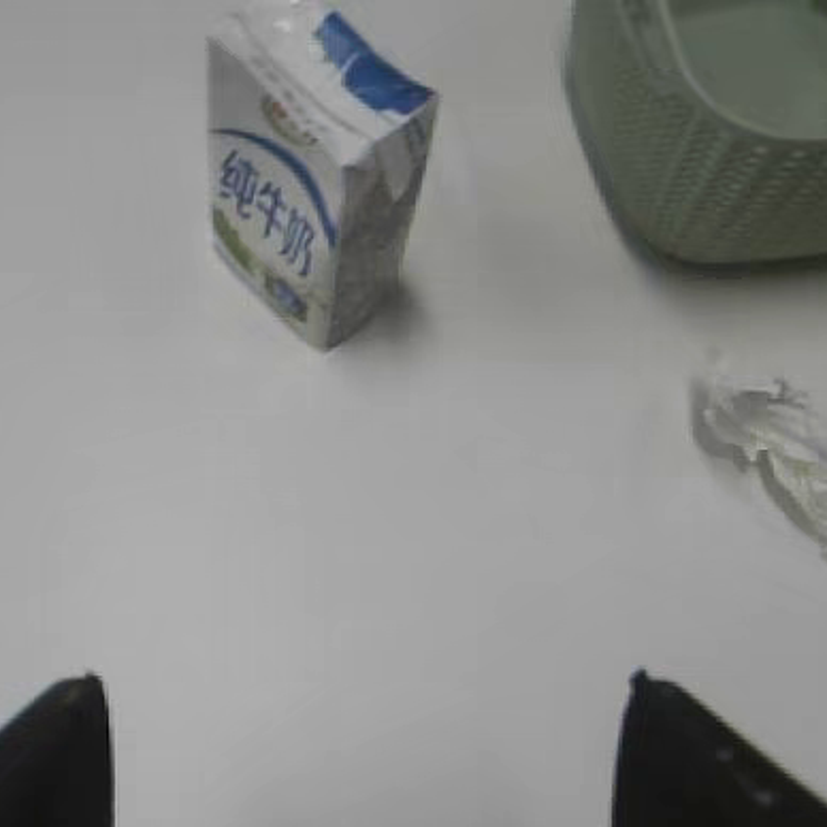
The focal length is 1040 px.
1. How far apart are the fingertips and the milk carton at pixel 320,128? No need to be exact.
Estimated at 23 cm.
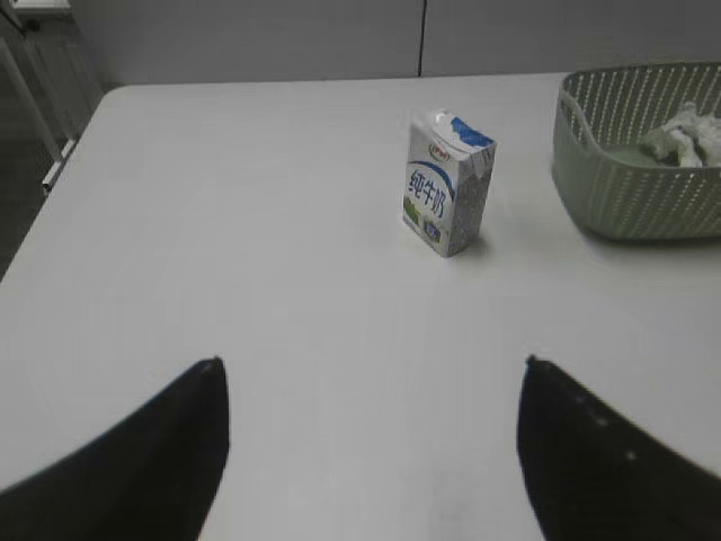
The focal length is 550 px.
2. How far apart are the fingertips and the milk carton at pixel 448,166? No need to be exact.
Estimated at 34 cm.
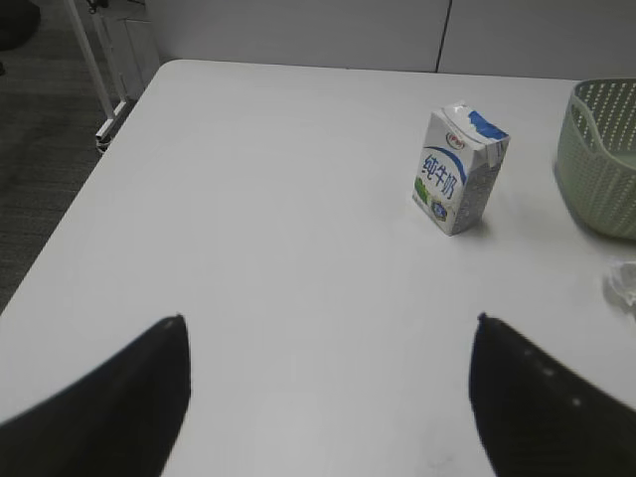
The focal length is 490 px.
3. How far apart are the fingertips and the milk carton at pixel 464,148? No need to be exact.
Estimated at 34 cm.
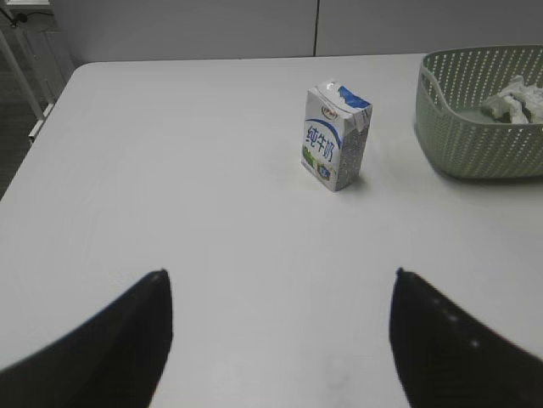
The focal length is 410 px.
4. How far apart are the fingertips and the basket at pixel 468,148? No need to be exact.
Estimated at 40 cm.
